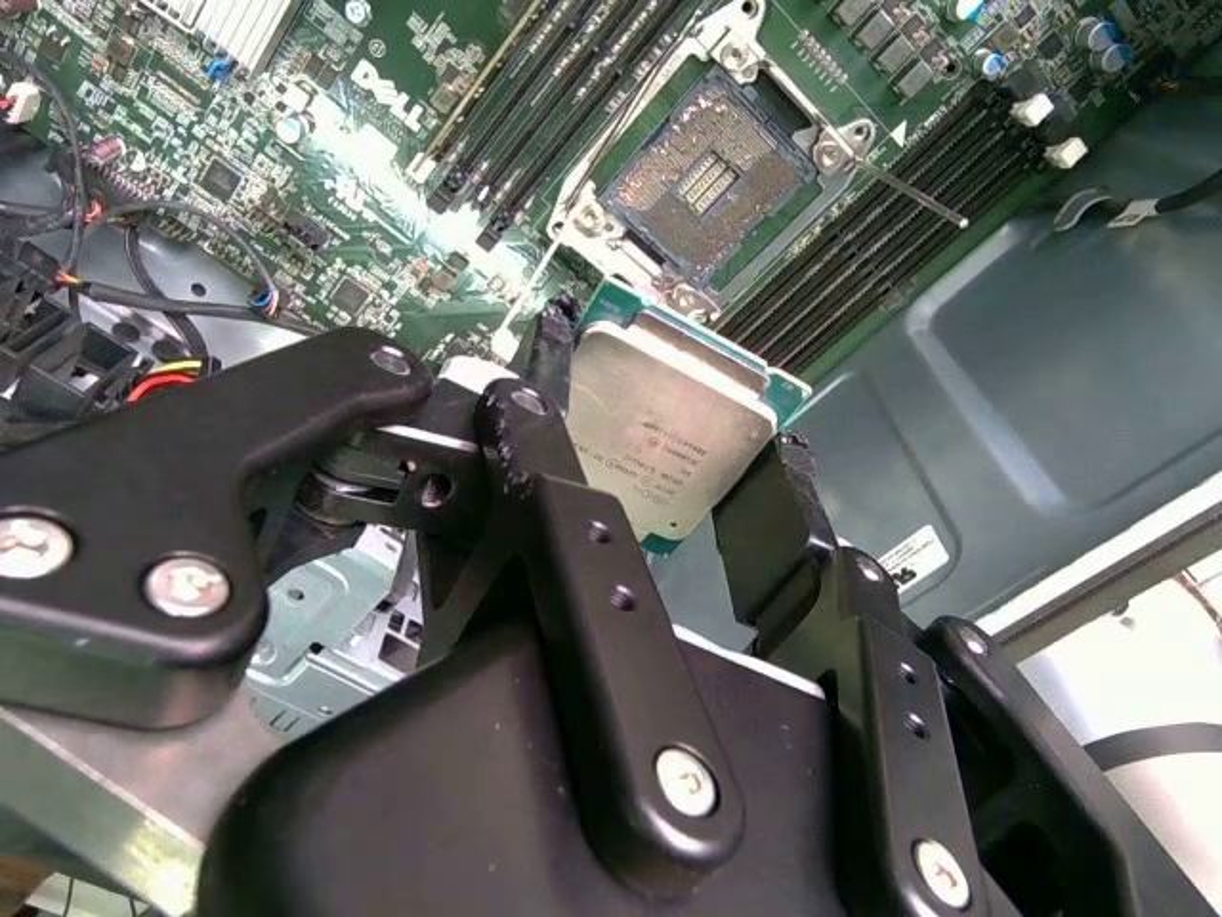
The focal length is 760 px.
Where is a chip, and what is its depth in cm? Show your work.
Position in the image: (718, 167)
Opposite edges: (646, 241), (769, 118)
Size in pixels = √((769 − 646)² + (241 − 118)²) = 174 px
Physical size ≈ 5.8 cm
Distance from the camera = focal length × physical size / size in pixels = 760 × 5.8 / 174 = 25.3 cm
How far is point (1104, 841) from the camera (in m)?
0.086
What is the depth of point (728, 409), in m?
0.144
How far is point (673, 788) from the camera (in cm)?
6.1
